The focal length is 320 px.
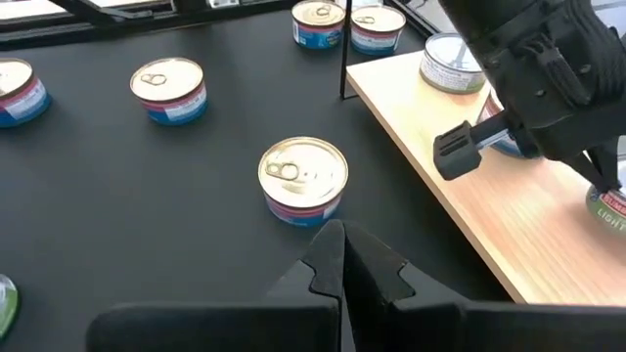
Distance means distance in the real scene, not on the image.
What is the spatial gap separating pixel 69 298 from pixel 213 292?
12.1 centimetres

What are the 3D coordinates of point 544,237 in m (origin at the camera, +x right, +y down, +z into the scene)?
(0.194, 0.050, 0.264)

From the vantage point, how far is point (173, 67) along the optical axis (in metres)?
0.404

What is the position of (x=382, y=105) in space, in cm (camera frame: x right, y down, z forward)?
(8.1, -8.4, 36.8)

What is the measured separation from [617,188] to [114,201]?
17.62 inches

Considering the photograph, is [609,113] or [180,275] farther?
[180,275]

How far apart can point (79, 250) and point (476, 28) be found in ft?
1.235

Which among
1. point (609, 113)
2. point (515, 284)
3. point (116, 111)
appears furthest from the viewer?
point (116, 111)

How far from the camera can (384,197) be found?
0.341 meters

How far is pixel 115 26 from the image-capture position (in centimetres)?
52.0

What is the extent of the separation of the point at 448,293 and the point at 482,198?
26.0cm

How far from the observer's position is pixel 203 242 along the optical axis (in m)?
0.302

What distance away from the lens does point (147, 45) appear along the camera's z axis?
0.513 m

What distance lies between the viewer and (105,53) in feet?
1.626

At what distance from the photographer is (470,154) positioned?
0.789 feet

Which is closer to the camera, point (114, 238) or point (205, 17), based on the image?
point (114, 238)

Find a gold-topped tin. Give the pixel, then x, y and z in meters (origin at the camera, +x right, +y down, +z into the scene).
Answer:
[304,178], at (-0.008, 0.001, 0.300)

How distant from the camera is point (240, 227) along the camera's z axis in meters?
0.314
